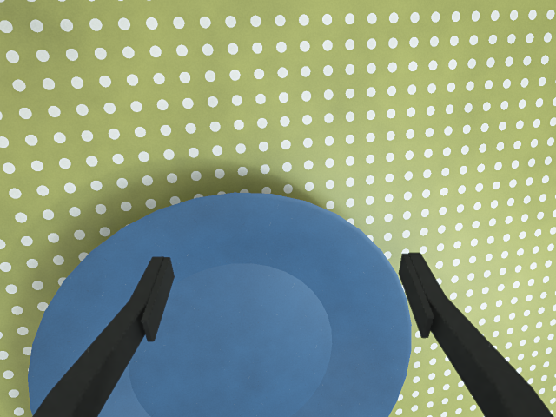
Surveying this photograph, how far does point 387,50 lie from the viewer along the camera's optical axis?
25.2 centimetres

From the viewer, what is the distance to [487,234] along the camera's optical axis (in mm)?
308

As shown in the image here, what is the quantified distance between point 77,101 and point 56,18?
0.135 feet

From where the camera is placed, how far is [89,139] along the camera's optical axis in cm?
22.8

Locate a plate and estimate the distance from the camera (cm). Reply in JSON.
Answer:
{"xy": [240, 314], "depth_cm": 27.4}

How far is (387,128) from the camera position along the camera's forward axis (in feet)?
0.873

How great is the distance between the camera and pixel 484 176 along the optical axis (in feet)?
0.962

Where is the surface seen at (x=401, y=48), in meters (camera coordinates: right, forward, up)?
(0.077, 0.254, 0.100)

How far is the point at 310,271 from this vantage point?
0.274 metres

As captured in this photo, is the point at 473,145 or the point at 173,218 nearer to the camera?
the point at 173,218

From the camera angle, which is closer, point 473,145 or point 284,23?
point 284,23

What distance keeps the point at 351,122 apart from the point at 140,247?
0.149 metres

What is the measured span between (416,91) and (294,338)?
0.612 ft

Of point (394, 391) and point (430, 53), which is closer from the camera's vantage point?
point (430, 53)

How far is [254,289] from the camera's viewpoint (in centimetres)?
27.2

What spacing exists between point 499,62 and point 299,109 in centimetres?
14.0

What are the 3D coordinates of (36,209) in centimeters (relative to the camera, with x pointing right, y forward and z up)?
(-13.7, 23.2, -0.1)

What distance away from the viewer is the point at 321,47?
0.243 meters
